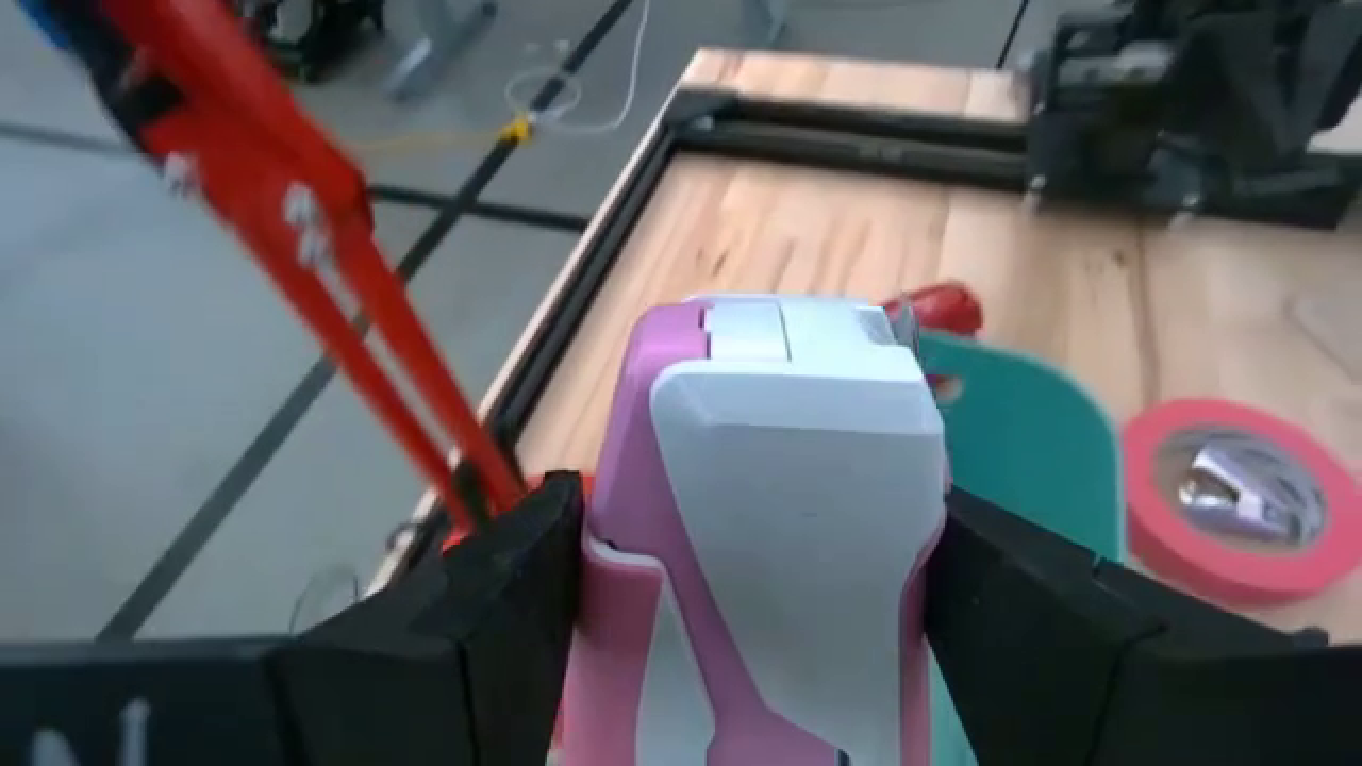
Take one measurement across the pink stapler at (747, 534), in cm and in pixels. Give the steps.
Real size ≈ 4.3 cm
Edges: (588, 524), (932, 546)
Apparent size = √((932 - 588)² + (546 - 524)²) = 345 px
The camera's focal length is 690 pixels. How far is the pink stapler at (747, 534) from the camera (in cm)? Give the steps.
Depth = focal length · real size / apparent size = 690 · 4.3 / 345 = 8.6 cm
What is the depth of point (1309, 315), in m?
0.464
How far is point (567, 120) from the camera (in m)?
2.276
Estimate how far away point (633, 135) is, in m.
2.185
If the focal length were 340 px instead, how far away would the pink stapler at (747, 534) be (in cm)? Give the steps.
Depth = focal length · real size / apparent size = 340 · 4.3 / 345 = 4.2 cm
